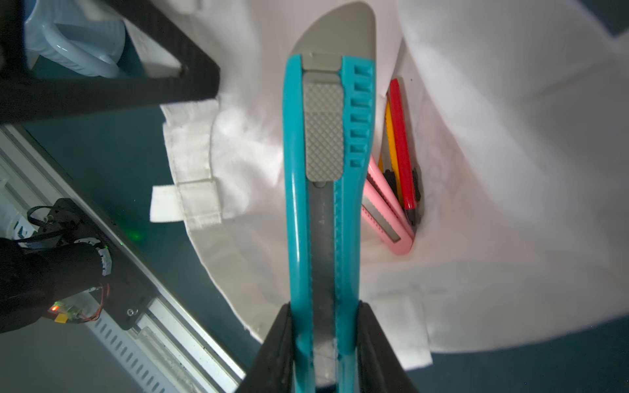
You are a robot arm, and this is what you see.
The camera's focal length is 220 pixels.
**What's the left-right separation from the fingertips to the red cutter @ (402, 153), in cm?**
9.7 cm to the right

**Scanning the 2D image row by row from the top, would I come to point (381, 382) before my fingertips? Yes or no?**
no

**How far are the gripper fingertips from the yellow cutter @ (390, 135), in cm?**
about 22.0 cm

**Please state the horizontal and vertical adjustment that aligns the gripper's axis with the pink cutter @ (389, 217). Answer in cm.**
7.6 cm to the right, 4.0 cm down

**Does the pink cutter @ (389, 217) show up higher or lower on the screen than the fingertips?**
higher

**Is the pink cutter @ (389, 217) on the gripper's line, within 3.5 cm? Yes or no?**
no

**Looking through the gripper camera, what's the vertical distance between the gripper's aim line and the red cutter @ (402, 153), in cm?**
1.3 cm up

